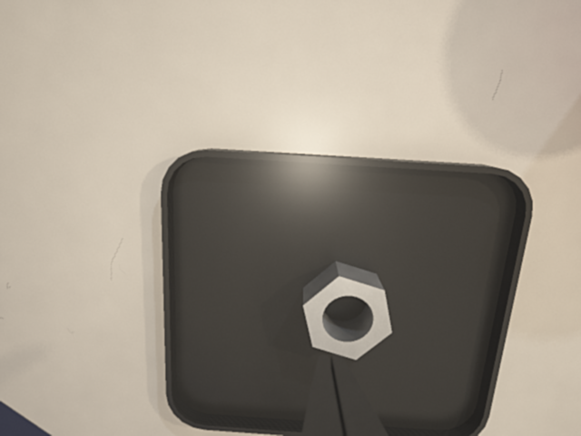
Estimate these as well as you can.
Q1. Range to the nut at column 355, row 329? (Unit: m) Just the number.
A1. 0.20

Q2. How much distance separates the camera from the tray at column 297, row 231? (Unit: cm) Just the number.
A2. 20

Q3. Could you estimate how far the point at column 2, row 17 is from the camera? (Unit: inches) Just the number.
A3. 7

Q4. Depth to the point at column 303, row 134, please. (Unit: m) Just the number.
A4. 0.19

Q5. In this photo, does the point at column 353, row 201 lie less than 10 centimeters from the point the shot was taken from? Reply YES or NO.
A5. NO

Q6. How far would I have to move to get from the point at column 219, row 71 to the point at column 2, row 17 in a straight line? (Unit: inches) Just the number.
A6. 4

